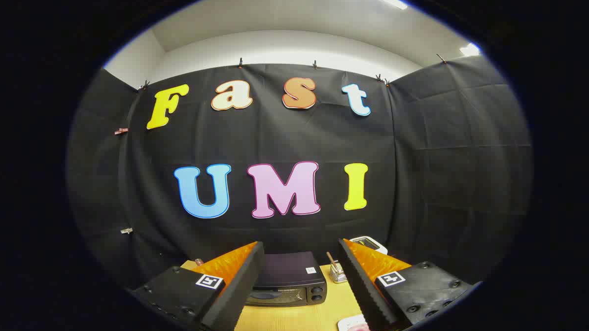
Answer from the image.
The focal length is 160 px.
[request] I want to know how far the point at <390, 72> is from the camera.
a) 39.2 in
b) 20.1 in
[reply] a
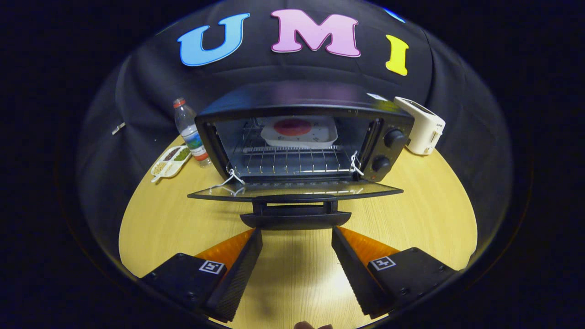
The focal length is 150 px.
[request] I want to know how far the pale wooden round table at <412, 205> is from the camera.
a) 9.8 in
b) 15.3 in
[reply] a
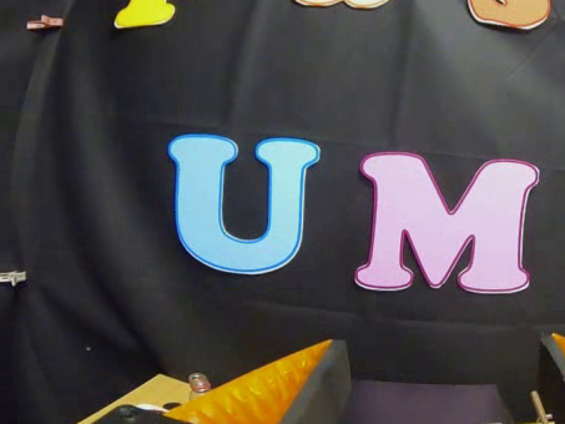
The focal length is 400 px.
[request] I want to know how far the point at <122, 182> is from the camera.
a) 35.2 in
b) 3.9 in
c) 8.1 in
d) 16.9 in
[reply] a
